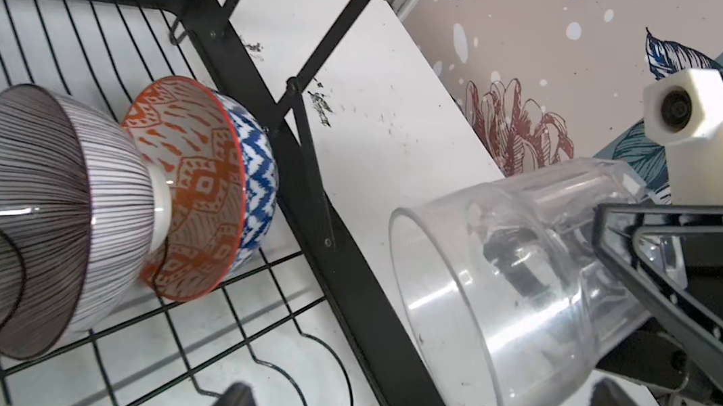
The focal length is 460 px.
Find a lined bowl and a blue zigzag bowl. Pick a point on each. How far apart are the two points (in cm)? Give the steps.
Lined bowl: at (53, 214), depth ≈ 23.5 cm
Blue zigzag bowl: at (223, 187), depth ≈ 24.8 cm
Offset in the image plane ≈ 8.3 cm
Depth offset = 24.8 − 23.5 = 1.3 cm
Straight-line distance = √(offset in the image plane² + depth offset²) = √(8.3² + 1.3²) = 8.4 cm
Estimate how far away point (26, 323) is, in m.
0.209
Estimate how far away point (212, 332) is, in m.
0.271
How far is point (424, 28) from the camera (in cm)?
84.2
